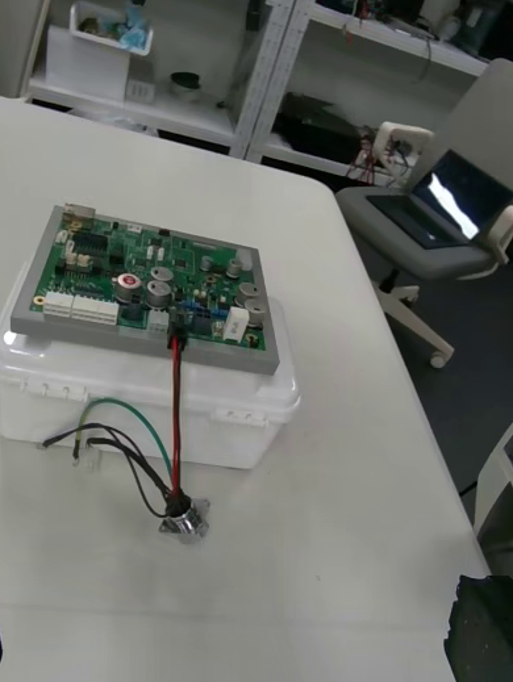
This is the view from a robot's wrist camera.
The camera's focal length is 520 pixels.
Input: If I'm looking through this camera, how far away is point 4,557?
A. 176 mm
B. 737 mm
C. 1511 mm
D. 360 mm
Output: D
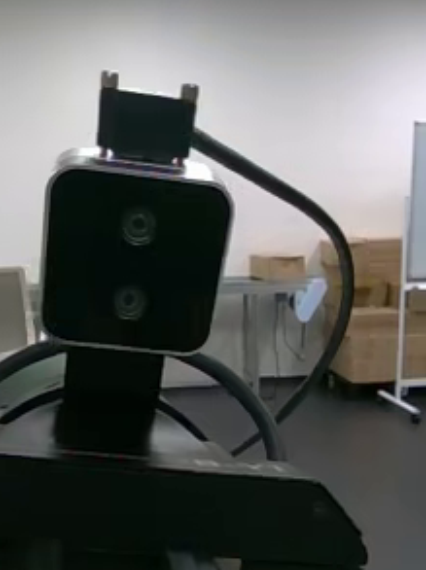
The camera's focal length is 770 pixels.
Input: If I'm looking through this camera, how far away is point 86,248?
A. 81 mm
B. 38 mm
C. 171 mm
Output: C
